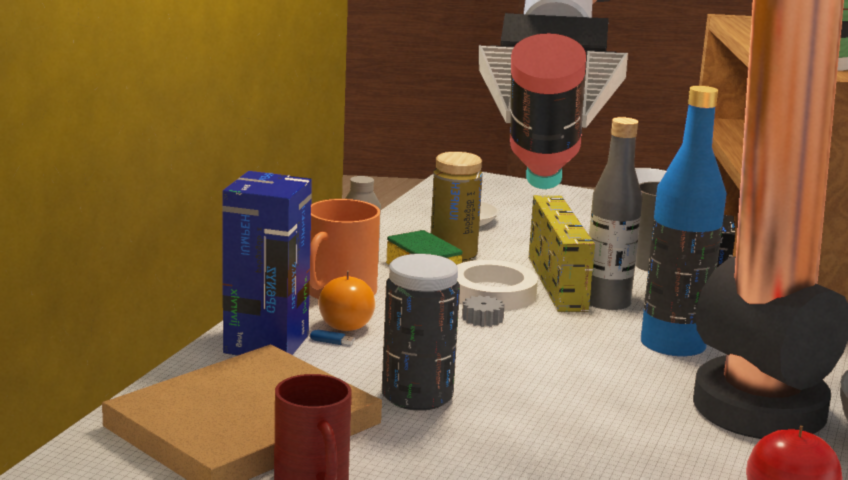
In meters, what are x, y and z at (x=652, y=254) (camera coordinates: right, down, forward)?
(0.258, 0.016, 1.496)

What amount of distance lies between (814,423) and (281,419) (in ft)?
1.779

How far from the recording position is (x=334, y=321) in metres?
1.504

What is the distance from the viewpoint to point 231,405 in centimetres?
128.2

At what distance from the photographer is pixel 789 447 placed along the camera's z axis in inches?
45.62

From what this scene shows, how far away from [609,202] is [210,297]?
24.65 inches

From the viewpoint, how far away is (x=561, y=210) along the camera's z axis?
1699 millimetres

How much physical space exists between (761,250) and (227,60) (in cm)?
84.6

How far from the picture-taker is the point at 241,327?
1.439 m

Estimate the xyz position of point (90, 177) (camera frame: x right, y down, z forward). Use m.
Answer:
(-0.395, -0.074, 1.571)

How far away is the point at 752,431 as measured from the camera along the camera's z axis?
4.339 feet

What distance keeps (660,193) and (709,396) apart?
0.245 m

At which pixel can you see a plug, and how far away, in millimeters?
(331, 337), 1489 millimeters

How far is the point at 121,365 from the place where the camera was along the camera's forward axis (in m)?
1.705

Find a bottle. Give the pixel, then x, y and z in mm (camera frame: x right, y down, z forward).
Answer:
(684, 235), at (286, -5, 1458)

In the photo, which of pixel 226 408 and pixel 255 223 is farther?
pixel 255 223

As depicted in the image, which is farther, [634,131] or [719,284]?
[634,131]

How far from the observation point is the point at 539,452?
127.9 centimetres

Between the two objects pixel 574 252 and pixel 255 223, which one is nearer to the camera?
pixel 255 223
